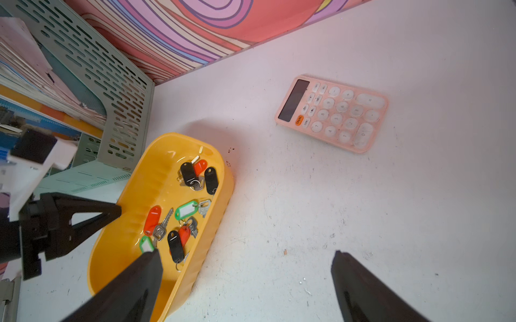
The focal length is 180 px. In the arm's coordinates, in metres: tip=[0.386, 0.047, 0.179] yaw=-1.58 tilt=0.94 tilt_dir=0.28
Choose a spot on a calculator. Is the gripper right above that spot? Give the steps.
Calculator: at (336, 112)
Going straight down, the gripper lands at: (296, 254)
Gap right in the image: about 0.077 m
Gap up in the image: about 0.177 m
Image right, in the arm's axes = (cos(yaw), sin(yaw)) = (cos(-1.58), sin(-1.58)) = (-0.009, -1.000)
Image up, in the arm's axes = (-sin(yaw), cos(yaw)) = (1.000, -0.009)
Move = gap right * image right + gap up * image up = 0.077 * (-0.009, -1.000) + 0.177 * (1.000, -0.009) = (0.176, -0.079) m
New position = tip + move = (0.386, 0.047) + (0.176, -0.079) = (0.562, -0.032) m
Distance to move = sqrt(0.176^2 + (-0.079)^2) = 0.193 m
Lined up (within 0.02 m)? 0.193 >= 0.02, so no
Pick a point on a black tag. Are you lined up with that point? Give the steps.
Black tag: at (210, 173)
Going straight down, the gripper lands at: (296, 254)
Gap right in the image: about -0.139 m
Gap up in the image: about 0.121 m
Image right, in the arm's axes = (cos(yaw), sin(yaw)) = (cos(-1.58), sin(-1.58)) = (-0.009, -1.000)
Image up, in the arm's axes = (-sin(yaw), cos(yaw)) = (1.000, -0.009)
Move = gap right * image right + gap up * image up = -0.139 * (-0.009, -1.000) + 0.121 * (1.000, -0.009) = (0.122, 0.138) m
New position = tip + move = (0.386, 0.047) + (0.122, 0.138) = (0.508, 0.185) m
Distance to move = sqrt(0.122^2 + 0.138^2) = 0.184 m
Lined up (within 0.02 m)? 0.184 >= 0.02, so no
